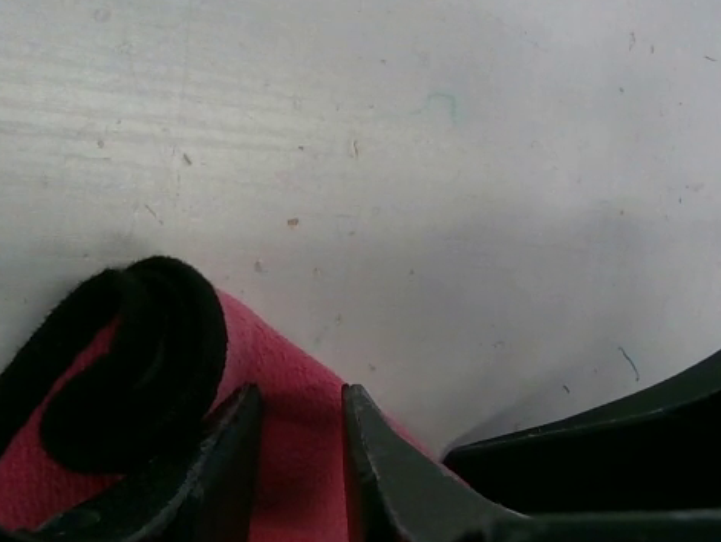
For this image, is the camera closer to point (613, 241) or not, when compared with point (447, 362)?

no

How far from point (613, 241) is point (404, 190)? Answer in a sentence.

The real-world distance between point (404, 190) and point (613, 241) is approximately 11.3cm.

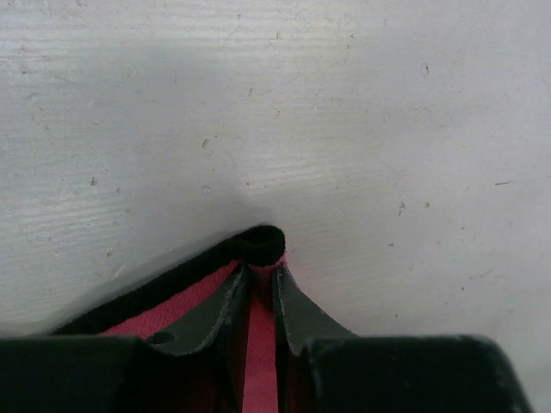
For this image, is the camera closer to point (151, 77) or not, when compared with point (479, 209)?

yes

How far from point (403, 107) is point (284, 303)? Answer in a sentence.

The real-world distance between point (284, 303) and point (403, 107) is approximately 10.6cm.

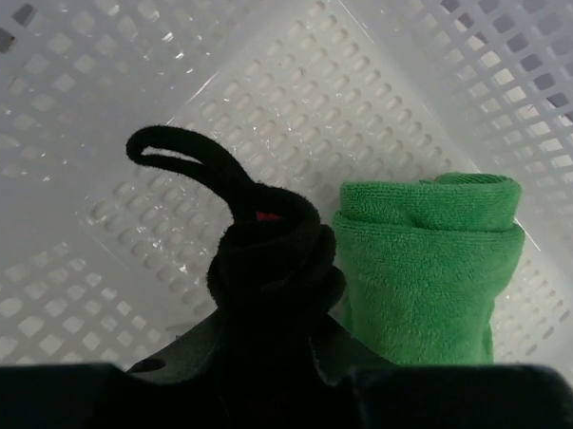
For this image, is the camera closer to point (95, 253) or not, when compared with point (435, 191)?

no

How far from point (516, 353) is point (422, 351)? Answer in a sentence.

The real-world distance between point (422, 351) and point (516, 353) is approximately 12.9cm.

